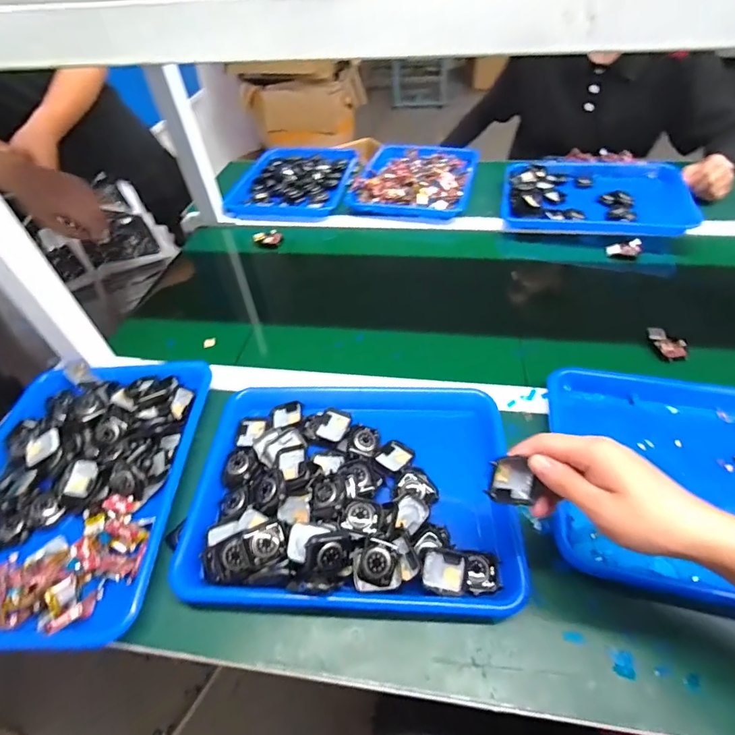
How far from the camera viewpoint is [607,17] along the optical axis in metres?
0.28

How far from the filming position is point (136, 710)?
90.2 centimetres

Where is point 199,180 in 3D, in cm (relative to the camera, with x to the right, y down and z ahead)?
(-32.3, -35.9, 81.8)

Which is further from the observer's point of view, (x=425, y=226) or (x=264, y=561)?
(x=425, y=226)

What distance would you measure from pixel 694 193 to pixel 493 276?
53.0 cm

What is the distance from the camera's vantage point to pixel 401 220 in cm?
84.0

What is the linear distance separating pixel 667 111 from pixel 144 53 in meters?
1.05

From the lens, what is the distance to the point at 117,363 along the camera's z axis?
0.60 metres

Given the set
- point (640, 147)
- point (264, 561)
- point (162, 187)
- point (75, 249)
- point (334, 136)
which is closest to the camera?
point (264, 561)

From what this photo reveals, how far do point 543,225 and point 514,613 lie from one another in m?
0.66

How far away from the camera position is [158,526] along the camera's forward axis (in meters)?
0.43

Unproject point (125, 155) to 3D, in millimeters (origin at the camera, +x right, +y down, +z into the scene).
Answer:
(-629, -550, 1105)

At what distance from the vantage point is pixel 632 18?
0.950 feet

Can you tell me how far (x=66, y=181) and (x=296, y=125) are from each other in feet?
4.72

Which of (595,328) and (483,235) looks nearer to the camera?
(483,235)

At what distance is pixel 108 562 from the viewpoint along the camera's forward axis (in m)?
0.42

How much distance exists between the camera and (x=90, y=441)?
497 mm

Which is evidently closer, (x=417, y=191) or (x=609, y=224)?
(x=609, y=224)

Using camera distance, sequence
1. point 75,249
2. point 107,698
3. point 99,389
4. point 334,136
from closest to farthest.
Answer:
point 99,389, point 75,249, point 107,698, point 334,136

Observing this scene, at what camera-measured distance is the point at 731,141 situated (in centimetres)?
94.0

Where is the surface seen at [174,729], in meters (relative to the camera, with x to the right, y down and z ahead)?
(-0.403, 0.754, 0.889)

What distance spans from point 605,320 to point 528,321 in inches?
8.79

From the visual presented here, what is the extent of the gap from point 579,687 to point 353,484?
254 mm
